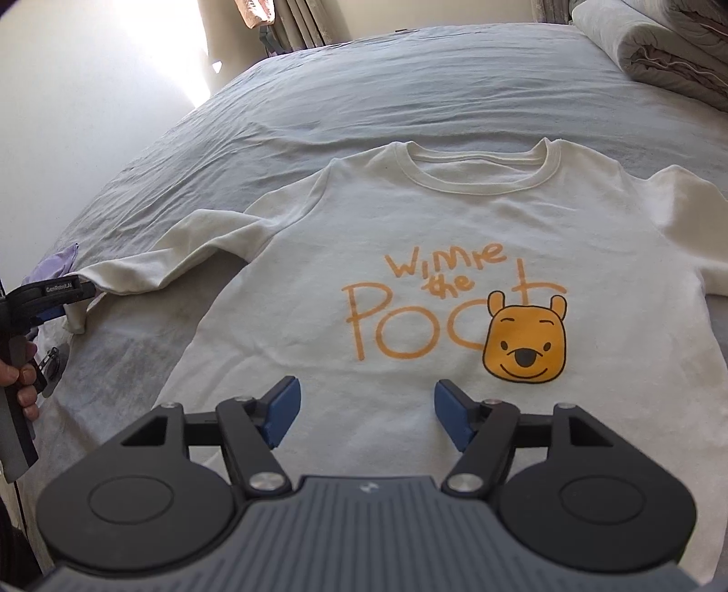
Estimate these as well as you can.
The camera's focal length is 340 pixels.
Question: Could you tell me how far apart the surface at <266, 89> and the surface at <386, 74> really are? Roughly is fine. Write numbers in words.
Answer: forty-seven centimetres

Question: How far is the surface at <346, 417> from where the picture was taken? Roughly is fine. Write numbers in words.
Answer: seventeen centimetres

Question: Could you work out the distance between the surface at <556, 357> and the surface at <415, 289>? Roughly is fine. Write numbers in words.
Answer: nine centimetres

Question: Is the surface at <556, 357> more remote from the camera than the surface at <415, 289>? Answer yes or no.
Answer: no

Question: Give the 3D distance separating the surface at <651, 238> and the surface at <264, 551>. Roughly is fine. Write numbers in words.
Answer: twenty-six centimetres

